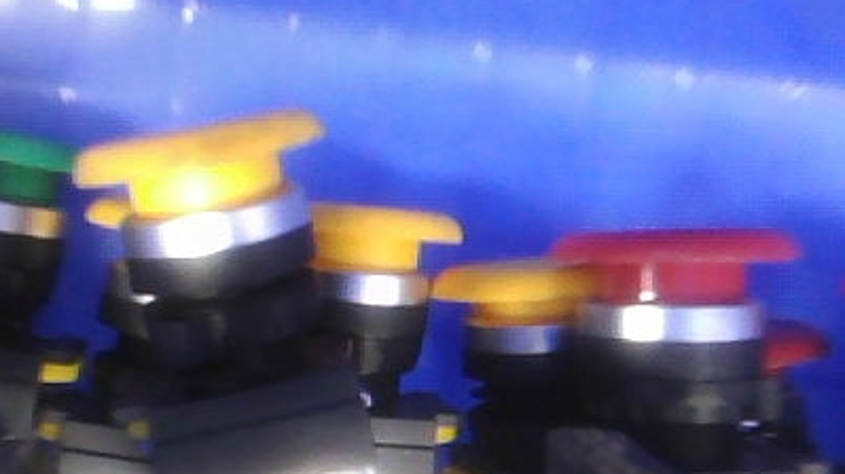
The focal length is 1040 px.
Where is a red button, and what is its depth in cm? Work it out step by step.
Location: (649, 265)
Endpoints: (676, 229), (676, 303)
Apparent span = 303 - 229 = 74 px
Actual span ≈ 1.2 cm
Distance from the camera = focal length × actual span / apparent span = 1040 × 1.2 / 74 = 16.9 cm
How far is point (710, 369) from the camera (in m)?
0.162
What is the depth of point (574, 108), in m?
0.220
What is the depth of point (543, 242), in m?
0.220
